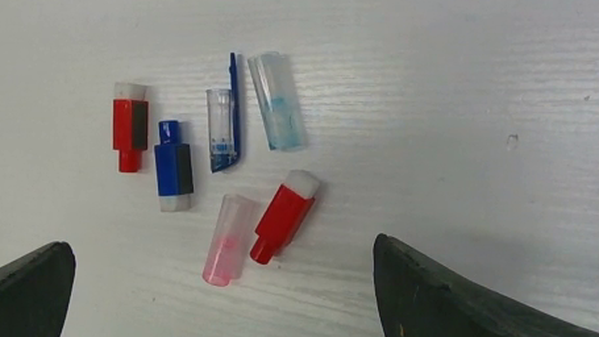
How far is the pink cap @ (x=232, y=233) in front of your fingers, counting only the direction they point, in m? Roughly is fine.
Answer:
The pink cap @ (x=232, y=233) is 0.04 m ahead.
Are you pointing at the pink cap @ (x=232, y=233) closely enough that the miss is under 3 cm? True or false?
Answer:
false
